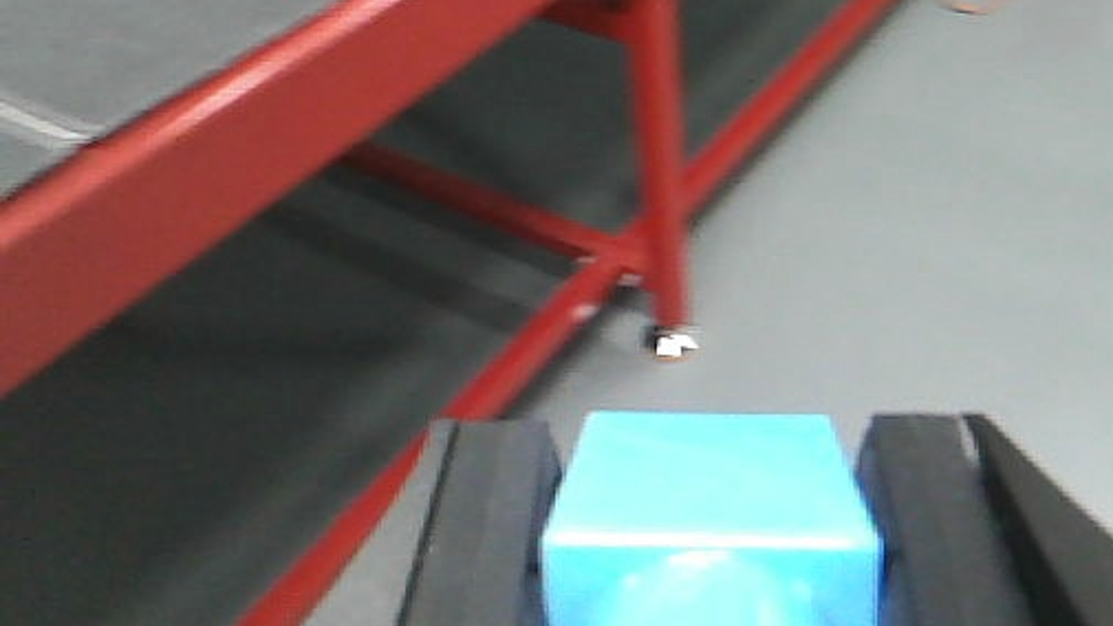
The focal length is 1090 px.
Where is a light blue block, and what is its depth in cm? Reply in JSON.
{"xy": [712, 547], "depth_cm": 9.9}
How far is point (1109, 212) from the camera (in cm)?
180.3
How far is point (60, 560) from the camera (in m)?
1.414
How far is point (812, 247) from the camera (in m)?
1.787
